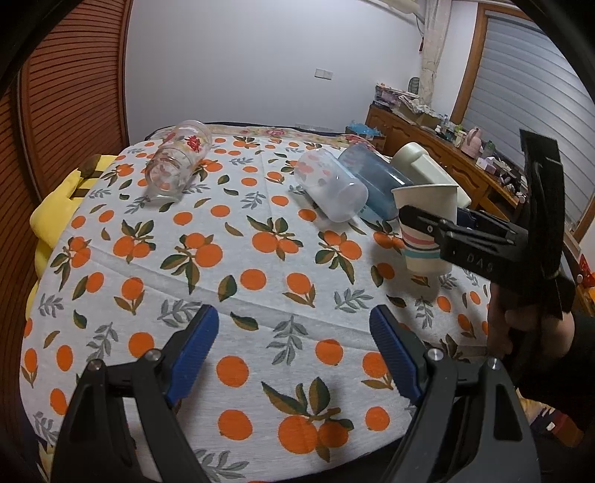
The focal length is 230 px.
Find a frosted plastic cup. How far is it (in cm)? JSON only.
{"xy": [335, 190], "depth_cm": 22.9}
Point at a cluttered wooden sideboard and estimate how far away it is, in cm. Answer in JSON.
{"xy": [482, 187], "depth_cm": 101.9}
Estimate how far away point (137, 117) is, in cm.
148.6
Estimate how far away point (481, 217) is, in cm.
17.2
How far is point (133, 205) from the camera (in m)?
0.210
